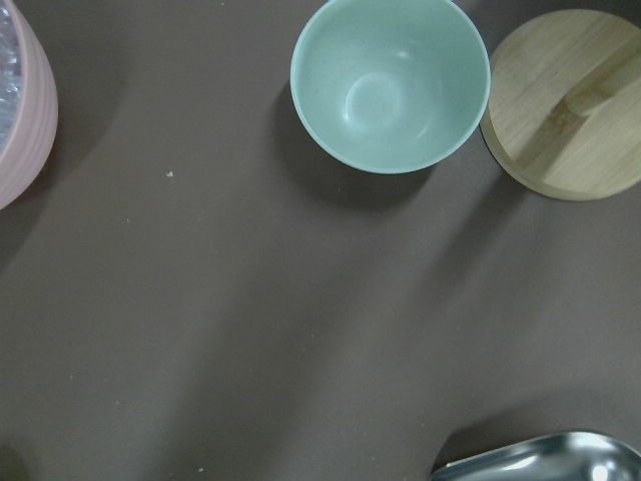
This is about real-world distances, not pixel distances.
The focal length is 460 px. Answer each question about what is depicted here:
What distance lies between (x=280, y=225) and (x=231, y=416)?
15.0 cm

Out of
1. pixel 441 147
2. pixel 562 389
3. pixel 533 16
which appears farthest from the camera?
pixel 533 16

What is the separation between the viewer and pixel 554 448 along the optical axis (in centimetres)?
32.1

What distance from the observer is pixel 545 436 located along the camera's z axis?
32.0 cm

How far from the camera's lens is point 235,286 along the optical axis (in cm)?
36.0

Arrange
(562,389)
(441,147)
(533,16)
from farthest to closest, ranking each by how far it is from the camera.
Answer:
(533,16), (562,389), (441,147)

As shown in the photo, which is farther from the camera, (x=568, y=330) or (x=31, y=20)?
(x=31, y=20)

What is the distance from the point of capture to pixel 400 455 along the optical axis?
13.67 inches

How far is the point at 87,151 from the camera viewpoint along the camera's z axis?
0.371 meters

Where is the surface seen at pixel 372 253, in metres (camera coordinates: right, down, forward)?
(0.039, 0.011, 0.359)

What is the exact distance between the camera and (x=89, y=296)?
1.188ft

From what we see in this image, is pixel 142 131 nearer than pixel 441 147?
No

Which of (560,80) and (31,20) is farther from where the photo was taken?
(31,20)

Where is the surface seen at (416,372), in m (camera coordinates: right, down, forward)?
(0.072, 0.101, 0.352)

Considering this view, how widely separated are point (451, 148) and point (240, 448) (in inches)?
10.52

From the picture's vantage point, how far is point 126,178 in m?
0.368

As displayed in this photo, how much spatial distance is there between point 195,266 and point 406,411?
0.642 feet

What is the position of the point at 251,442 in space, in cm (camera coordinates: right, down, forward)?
(-5.3, 15.4, 35.1)

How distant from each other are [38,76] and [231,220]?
0.158 m

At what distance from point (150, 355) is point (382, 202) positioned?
215 mm

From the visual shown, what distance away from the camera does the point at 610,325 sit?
13.78 inches

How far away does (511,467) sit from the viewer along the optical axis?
1.070 feet

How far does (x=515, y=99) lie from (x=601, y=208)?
10.8cm
